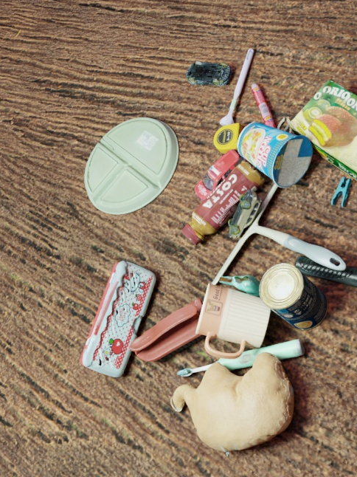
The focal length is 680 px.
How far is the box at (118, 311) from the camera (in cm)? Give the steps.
Opposite edges: (138, 265), (99, 372)
Actual size ≈ 20.4 cm
Apparent size = sqrt((138 - 99)^2 + (372 - 265)^2) = 114 px
Distance = focal length * actual size / apparent size = 680 * 20.4 / 114 = 121.7 cm
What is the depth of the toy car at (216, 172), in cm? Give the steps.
Opposite edges: (236, 151), (196, 195)
Actual size ≈ 11.3 cm
Apparent size = sqrt((236 - 196)^2 + (195 - 151)^2) = 59 px
Distance = focal length * actual size / apparent size = 680 * 11.3 / 59 = 130.2 cm
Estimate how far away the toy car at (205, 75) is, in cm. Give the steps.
Opposite edges: (186, 72), (230, 75)
Actual size ≈ 9.3 cm
Apparent size = sqrt((230 - 186)^2 + (75 - 72)^2) = 44 px
Distance = focal length * actual size / apparent size = 680 * 9.3 / 44 = 143.7 cm
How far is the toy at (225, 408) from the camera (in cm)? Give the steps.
Opposite edges: (175, 411), (278, 360)
Actual size ≈ 18.0 cm
Apparent size = sqrt((278 - 175)^2 + (411 - 360)^2) = 115 px
Distance = focal length * actual size / apparent size = 680 * 18.0 / 115 = 106.4 cm
